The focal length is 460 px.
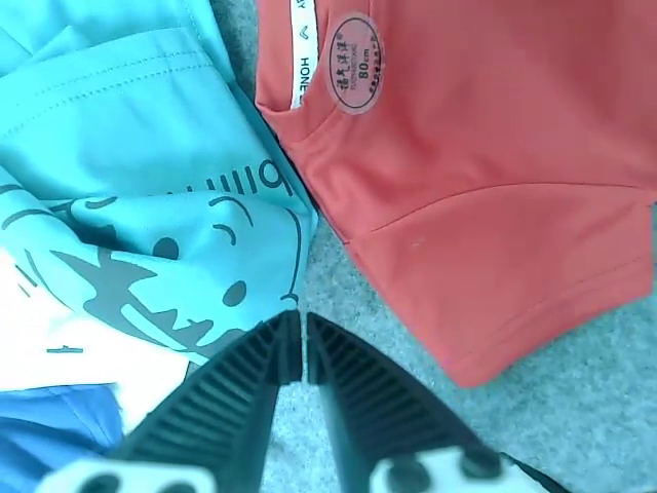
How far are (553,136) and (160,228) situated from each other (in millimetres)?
161

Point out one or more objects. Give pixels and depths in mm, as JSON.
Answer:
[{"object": "crumpled teal cotton shirt", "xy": [134, 185], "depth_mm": 172}]

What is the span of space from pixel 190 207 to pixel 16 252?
59 mm

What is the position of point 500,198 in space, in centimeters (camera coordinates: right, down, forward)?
(7.7, -2.2, 20.5)

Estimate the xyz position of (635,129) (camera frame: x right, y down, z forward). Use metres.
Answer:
(0.127, -0.048, 0.190)

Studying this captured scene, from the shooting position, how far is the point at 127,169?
0.172 meters

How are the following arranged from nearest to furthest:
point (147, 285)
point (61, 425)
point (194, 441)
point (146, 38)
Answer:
point (194, 441)
point (147, 285)
point (146, 38)
point (61, 425)

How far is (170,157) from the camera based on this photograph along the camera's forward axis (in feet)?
0.598

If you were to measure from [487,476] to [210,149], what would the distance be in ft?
0.516

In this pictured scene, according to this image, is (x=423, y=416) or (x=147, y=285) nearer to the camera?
(x=423, y=416)

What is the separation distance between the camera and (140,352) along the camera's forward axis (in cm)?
23.6

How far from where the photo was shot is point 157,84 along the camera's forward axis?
180 millimetres

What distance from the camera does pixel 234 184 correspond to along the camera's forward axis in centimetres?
19.7

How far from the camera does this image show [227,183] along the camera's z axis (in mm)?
195

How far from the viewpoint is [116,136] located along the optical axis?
0.564 ft

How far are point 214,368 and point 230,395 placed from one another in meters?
0.010

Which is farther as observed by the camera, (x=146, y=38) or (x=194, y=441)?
(x=146, y=38)

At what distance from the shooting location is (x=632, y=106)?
19.0 cm
